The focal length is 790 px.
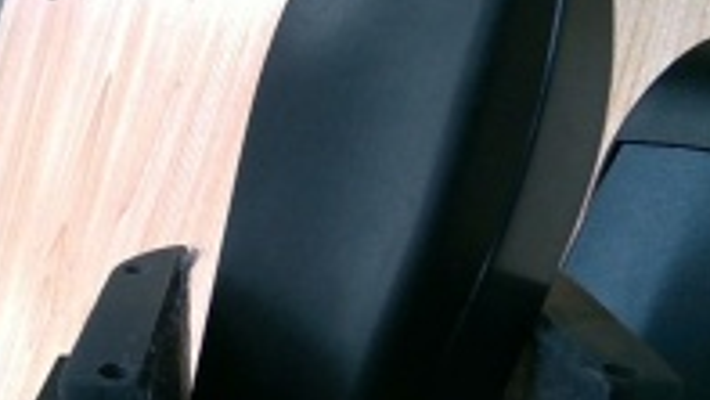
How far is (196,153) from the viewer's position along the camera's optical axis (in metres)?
0.29

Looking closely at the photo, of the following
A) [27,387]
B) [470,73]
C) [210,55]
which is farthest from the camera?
[27,387]

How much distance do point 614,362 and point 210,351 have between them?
38mm

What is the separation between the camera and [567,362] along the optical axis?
0.07 metres

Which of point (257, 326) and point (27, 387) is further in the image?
point (27, 387)

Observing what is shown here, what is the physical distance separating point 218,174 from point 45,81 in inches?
7.23

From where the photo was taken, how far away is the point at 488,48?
0.203 ft

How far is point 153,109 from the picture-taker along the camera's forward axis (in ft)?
1.04

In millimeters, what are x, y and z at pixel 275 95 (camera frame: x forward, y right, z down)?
(76, -8, -10)

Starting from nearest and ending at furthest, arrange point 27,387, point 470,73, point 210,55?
point 470,73
point 210,55
point 27,387

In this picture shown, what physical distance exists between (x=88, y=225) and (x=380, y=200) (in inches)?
11.62

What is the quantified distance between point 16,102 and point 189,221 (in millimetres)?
209

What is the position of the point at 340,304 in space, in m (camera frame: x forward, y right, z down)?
(0.066, -0.001, 0.009)

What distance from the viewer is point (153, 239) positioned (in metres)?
0.29

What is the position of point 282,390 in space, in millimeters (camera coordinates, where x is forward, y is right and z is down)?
(69, -7, 17)

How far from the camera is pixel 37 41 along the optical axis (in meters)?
0.43

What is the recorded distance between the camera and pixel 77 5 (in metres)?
0.40

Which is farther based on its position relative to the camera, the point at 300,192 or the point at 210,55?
the point at 210,55

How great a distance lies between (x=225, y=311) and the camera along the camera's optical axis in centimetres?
7.7

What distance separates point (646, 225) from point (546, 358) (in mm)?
78

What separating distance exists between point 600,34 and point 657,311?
0.292 ft

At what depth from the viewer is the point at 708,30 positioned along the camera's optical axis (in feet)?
0.55

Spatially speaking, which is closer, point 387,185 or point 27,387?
point 387,185
